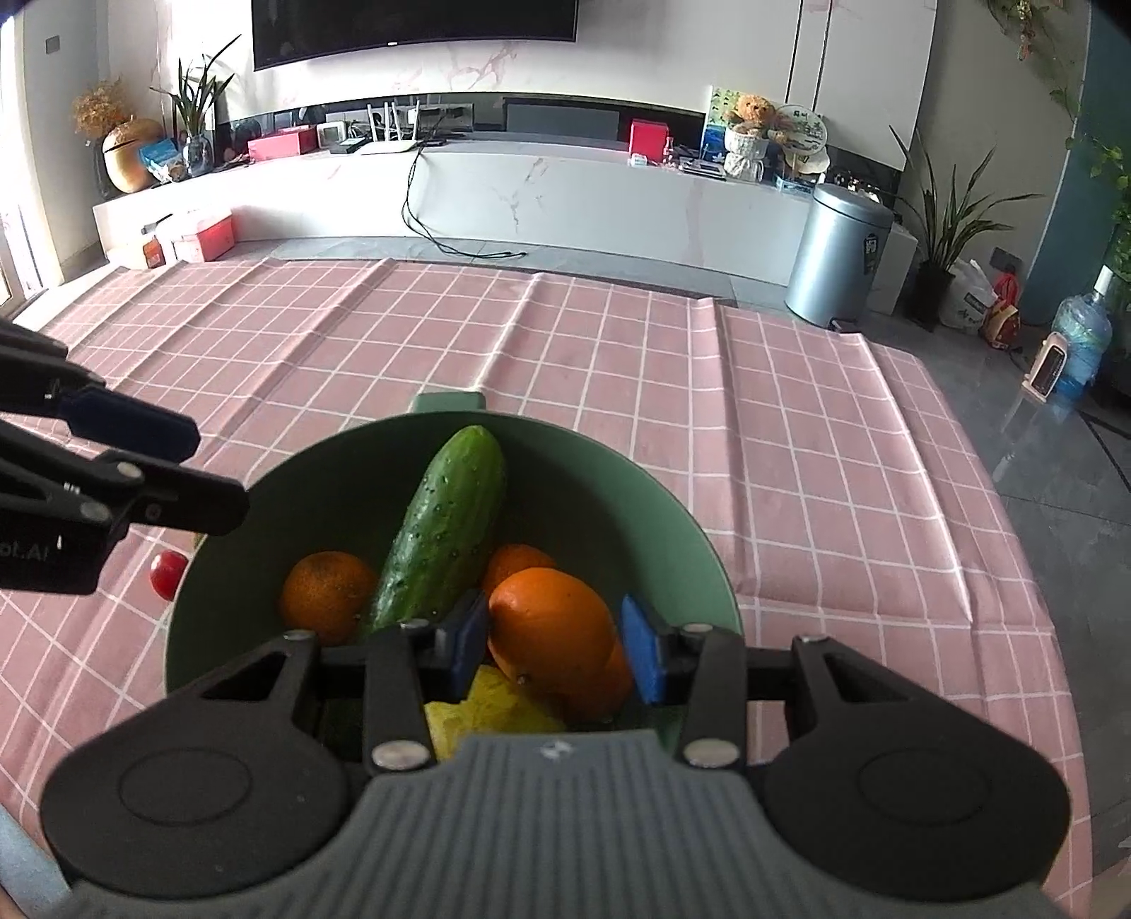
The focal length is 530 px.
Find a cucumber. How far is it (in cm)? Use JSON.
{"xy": [442, 547], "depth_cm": 19.4}
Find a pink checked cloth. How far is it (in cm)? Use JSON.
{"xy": [846, 502], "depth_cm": 31.4}
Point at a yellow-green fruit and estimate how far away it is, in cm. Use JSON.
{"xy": [496, 706], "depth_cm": 15.4}
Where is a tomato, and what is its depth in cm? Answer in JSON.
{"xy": [167, 569], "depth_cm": 22.1}
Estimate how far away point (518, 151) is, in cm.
143.1
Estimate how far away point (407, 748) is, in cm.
5.8
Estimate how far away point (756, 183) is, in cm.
140.2
